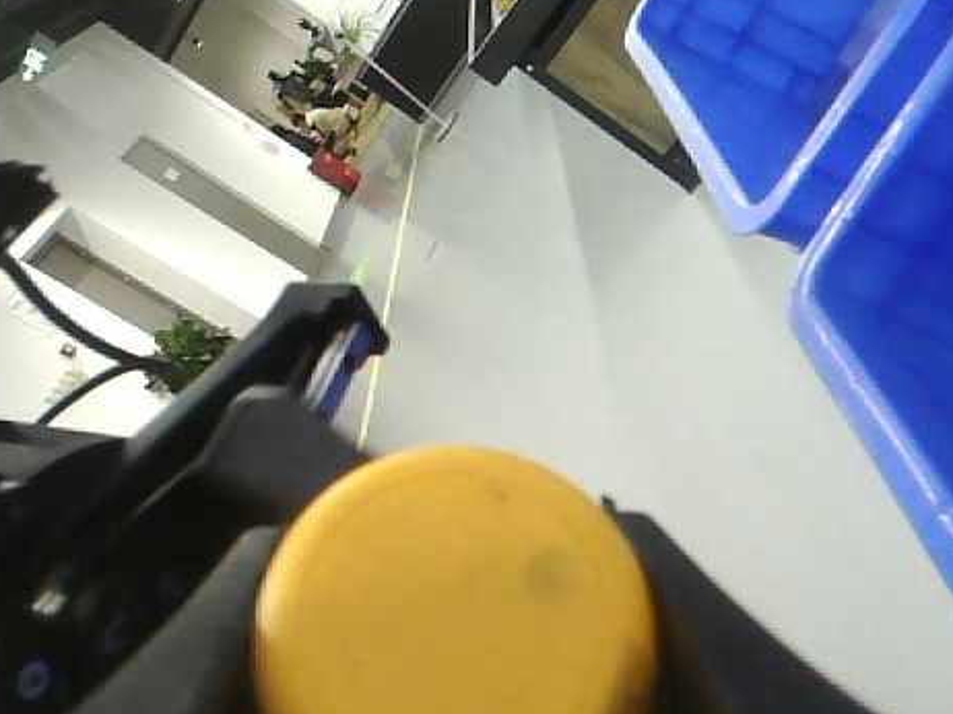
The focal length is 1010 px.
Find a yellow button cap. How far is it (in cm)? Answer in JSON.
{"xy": [456, 640], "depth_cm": 8.9}
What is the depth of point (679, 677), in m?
0.084
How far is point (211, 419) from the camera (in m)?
0.184
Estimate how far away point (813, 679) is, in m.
0.079
